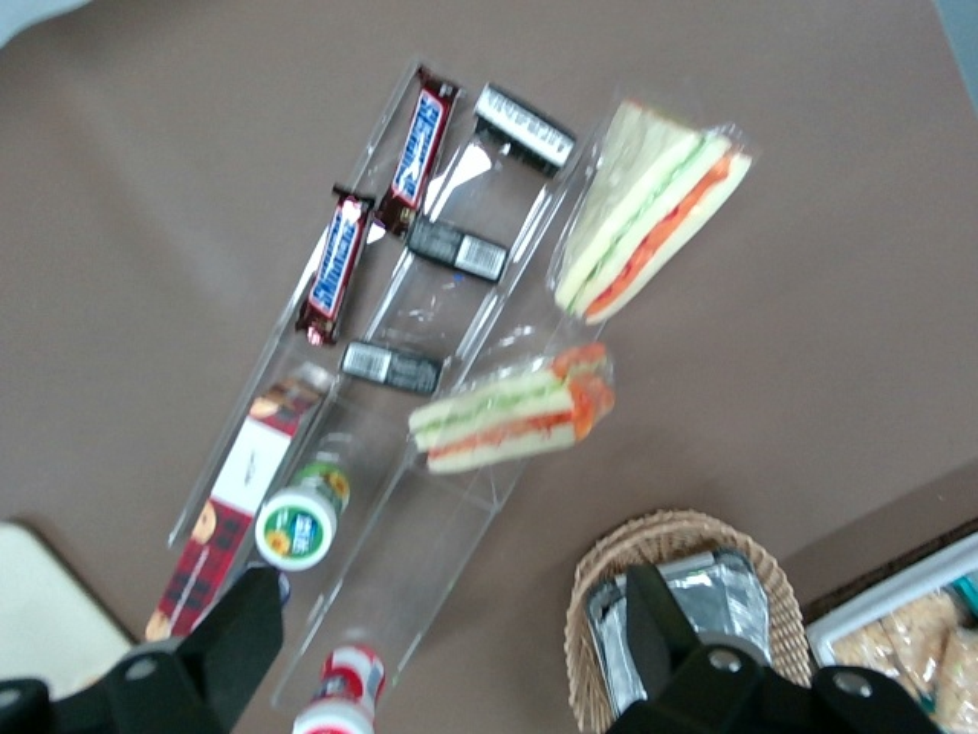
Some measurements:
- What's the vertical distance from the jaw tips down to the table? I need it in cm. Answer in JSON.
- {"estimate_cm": 42.8}
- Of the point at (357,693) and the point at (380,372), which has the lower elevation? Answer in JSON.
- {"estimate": "point at (380,372)"}
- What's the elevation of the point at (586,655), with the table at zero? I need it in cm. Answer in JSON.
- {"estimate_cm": 4.7}
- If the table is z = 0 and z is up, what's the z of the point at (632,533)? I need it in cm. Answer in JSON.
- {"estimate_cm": 1.7}
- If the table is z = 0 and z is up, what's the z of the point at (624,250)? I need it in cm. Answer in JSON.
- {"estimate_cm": 20.1}
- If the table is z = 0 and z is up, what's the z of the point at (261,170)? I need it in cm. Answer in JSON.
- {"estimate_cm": 0.0}
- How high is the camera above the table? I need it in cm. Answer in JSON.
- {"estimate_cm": 57.4}
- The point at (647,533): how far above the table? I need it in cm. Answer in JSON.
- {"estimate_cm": 3.5}
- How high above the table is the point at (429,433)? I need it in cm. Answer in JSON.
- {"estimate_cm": 16.6}
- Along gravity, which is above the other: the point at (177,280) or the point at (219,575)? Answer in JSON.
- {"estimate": "point at (219,575)"}
